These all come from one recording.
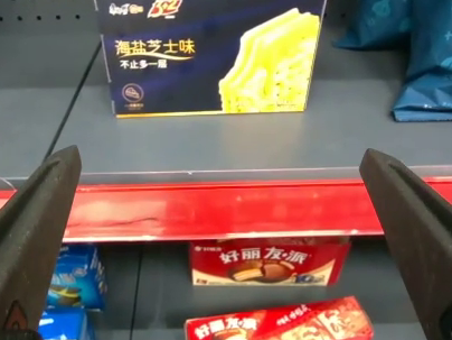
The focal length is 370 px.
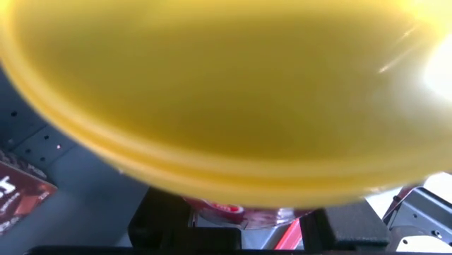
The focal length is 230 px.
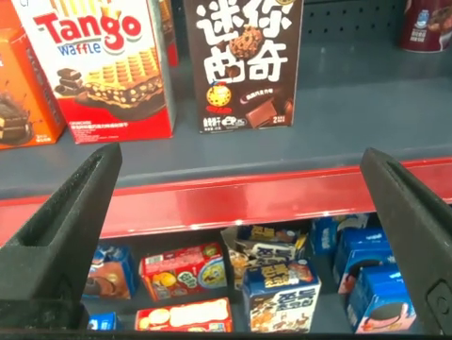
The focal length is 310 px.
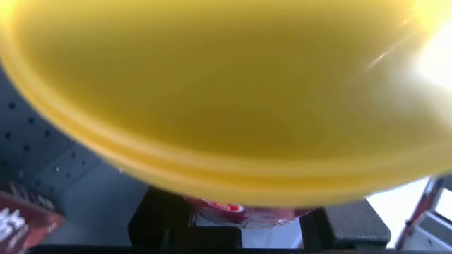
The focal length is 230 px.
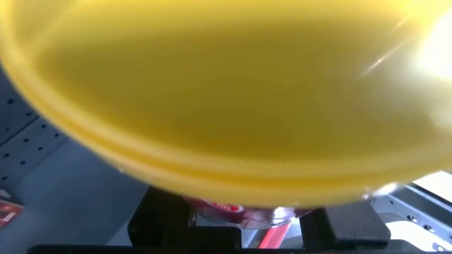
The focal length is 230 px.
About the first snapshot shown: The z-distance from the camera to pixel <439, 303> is 87 millimeters.
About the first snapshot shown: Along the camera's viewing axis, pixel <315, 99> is 359 millimeters out.
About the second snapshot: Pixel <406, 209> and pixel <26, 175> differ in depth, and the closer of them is pixel <26, 175>.
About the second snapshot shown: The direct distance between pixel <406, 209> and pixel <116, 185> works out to 434 millimeters.
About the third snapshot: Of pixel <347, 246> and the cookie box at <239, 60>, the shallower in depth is the cookie box at <239, 60>.
